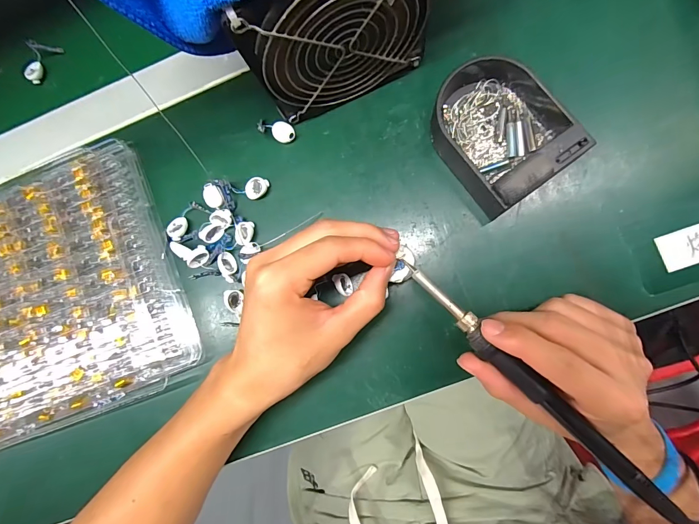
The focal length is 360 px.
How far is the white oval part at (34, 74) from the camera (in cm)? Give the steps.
Endpoints: (34, 61), (34, 84)
Real size: about 2.2 cm
Size in pixels = 84 - 61 = 23 px
Depth = focal length * real size / size in pixels = 360 * 2.2 / 23 = 34.4 cm
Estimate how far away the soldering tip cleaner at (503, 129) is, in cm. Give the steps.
Endpoints: (454, 70), (544, 184)
Real size: about 10.5 cm
Size in pixels = sqrt((544 - 454)^2 + (184 - 70)^2) = 145 px
Depth = focal length * real size / size in pixels = 360 * 10.5 / 145 = 26.1 cm
